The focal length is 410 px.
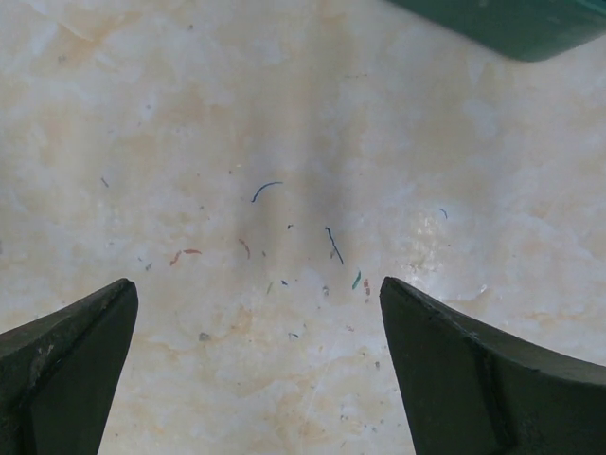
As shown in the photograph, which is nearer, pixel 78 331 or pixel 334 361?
pixel 78 331

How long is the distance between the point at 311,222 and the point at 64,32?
0.649 feet

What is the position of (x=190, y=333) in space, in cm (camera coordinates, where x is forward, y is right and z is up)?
(26.2, -7.4, -6.9)

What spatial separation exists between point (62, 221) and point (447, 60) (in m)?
0.259

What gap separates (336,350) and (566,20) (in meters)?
0.200

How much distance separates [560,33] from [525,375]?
174 mm

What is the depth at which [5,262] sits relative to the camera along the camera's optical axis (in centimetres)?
26.4

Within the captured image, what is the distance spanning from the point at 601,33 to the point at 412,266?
13.9cm

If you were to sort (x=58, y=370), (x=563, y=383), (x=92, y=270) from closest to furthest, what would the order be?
(x=563, y=383) → (x=58, y=370) → (x=92, y=270)

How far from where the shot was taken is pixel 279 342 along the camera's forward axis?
0.259m

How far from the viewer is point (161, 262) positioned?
25.8cm

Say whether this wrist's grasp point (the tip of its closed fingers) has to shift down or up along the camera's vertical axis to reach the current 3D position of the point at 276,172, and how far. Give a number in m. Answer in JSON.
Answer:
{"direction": "up", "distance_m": 0.055}

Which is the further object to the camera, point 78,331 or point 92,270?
point 92,270

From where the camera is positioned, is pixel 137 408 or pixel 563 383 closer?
pixel 563 383

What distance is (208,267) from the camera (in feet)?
0.843

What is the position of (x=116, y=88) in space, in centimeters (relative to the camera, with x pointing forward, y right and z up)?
(24.9, -11.8, 8.8)

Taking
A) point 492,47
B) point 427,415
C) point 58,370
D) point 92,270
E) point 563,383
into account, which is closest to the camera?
point 563,383

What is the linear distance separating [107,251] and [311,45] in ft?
0.597

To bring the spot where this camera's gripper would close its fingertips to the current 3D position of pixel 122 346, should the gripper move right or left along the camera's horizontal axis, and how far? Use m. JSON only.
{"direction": "left", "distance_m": 0.043}

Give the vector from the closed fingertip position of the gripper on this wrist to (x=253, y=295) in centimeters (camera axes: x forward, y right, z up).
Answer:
(10.9, -1.5, -2.1)

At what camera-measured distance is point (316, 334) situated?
25.7 centimetres

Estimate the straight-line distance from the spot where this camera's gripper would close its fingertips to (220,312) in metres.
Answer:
0.122

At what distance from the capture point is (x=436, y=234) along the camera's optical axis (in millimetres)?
248

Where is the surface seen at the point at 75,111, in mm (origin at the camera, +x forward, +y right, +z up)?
(252, -147, 75)

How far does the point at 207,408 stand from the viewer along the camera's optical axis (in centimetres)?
26.6

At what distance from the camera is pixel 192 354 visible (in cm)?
26.3

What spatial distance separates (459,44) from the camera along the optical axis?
0.237 metres
